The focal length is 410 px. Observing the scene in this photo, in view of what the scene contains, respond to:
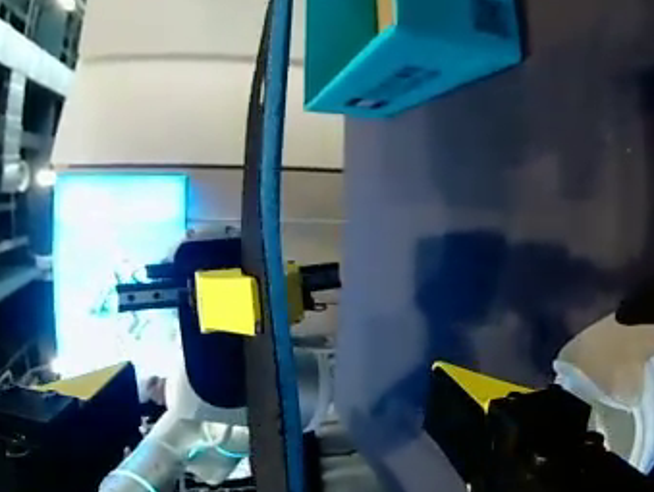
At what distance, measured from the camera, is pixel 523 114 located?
13.61 inches

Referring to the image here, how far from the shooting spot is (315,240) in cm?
206.0

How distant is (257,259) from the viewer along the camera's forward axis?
13.8 centimetres

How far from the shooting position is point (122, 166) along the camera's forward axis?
1.69 metres

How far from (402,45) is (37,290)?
20.931 ft

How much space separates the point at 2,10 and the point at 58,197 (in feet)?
14.01

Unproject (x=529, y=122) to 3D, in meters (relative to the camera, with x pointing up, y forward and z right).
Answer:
(0.113, 0.340, 0.195)

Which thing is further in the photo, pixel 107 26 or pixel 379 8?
pixel 107 26

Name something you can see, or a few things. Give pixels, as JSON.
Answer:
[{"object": "insole", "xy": [271, 325]}]

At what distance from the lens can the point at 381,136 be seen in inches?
27.23

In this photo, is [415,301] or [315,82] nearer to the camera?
[415,301]

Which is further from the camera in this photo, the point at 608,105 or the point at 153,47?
the point at 153,47

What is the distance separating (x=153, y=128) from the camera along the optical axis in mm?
1774

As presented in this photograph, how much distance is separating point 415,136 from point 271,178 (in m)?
0.48

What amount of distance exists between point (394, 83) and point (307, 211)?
61.48 inches

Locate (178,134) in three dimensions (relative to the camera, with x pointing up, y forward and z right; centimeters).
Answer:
(53.5, 180.4, -70.7)

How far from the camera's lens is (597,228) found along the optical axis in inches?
10.61

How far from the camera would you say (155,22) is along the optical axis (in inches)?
72.03
